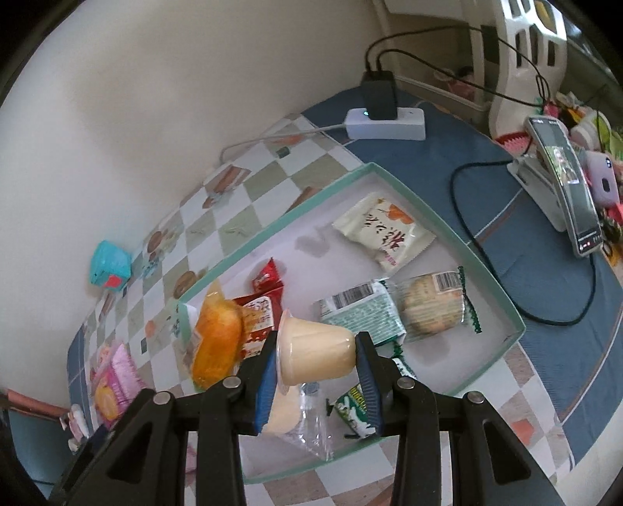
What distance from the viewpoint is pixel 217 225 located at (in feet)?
1.100

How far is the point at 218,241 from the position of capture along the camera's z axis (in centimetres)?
32.0

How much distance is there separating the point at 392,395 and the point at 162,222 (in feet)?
1.626

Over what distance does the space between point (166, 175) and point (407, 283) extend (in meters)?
0.442

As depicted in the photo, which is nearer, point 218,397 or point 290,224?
point 218,397

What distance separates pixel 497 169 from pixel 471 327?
8.03 inches

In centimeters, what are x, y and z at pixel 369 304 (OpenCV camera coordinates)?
(4.2, 2.3, 18.0)

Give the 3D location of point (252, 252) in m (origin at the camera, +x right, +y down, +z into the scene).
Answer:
(-0.072, -0.024, 0.268)

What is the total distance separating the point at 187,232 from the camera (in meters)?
0.361

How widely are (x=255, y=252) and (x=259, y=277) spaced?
0.040 metres

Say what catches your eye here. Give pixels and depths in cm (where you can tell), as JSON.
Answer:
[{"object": "tray", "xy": [490, 273]}, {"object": "stand", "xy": [541, 193]}, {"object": "black charger", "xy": [385, 117], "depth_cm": 26.2}, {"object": "pale yellow jelly cup", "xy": [315, 350], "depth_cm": 10.8}]

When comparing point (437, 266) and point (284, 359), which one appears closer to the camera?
point (284, 359)

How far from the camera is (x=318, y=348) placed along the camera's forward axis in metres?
0.109

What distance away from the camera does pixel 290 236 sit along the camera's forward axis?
0.271 m

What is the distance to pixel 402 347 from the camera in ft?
0.613

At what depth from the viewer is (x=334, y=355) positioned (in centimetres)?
11.0

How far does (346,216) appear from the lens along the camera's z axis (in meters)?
0.241

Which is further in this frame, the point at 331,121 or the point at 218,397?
the point at 331,121
